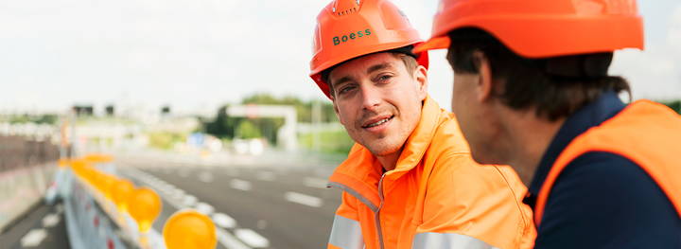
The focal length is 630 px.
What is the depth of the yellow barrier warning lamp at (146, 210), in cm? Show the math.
Edges: (144, 187), (144, 233)
Real span: about 26.7 cm
Span in pixels = 233 - 187 = 46 px
Depth = focal length * real span / span in pixels = 630 * 26.7 / 46 = 365.7 cm
